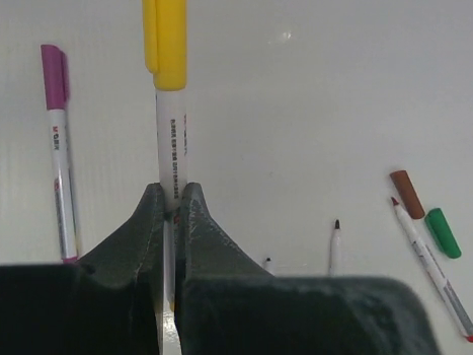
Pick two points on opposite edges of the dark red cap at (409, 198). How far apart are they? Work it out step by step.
True span ≈ 4.3 cm
Edge pixels: (396, 170), (419, 219)
Span in pixels = sqrt((419 - 396)^2 + (219 - 170)^2) = 54 px
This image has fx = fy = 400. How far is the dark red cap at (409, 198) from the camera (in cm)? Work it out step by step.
Distance = focal length * true span / span in pixels = 400 * 4.3 / 54 = 31.9 cm
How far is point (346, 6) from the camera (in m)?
0.318
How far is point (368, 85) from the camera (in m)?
0.316
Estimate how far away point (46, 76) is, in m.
0.246
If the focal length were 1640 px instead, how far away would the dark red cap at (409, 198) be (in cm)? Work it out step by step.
Distance = focal length * true span / span in pixels = 1640 * 4.3 / 54 = 130.6 cm
